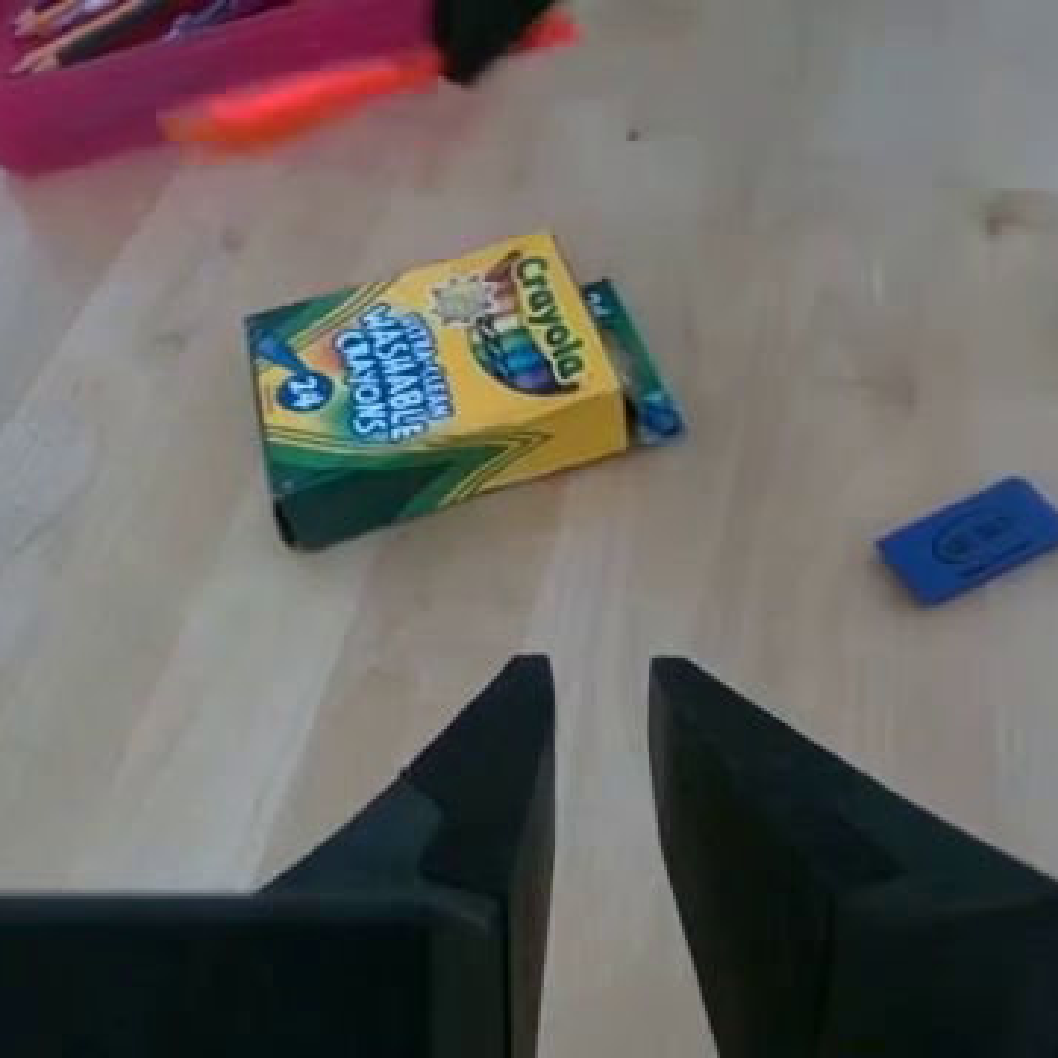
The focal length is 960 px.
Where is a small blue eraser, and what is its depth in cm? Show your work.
Pixel: (1000, 527)
Endpoints: (959, 504), (994, 578)
Span in the image = √((994 - 959)² + (578 - 504)²) = 82 px
True span ≈ 2.1 cm
Distance = focal length · true span / span in the image = 960 · 2.1 / 82 = 24.6 cm
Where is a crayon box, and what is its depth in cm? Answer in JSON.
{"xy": [454, 383], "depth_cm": 26.1}
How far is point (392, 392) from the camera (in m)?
0.262
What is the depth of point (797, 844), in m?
0.064
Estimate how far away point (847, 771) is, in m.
0.076
